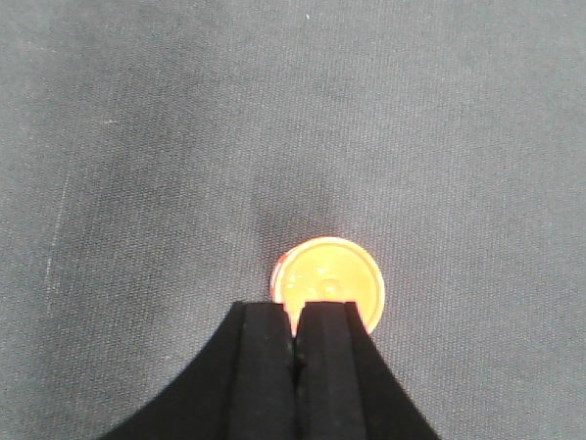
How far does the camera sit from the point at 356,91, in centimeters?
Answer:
28.2 centimeters
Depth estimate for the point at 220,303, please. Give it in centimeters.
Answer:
26.8 centimeters
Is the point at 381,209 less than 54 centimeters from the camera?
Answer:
yes
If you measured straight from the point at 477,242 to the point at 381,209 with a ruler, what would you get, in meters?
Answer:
0.057 meters
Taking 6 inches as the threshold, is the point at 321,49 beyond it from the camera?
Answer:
yes
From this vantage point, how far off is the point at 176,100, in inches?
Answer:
11.0 inches
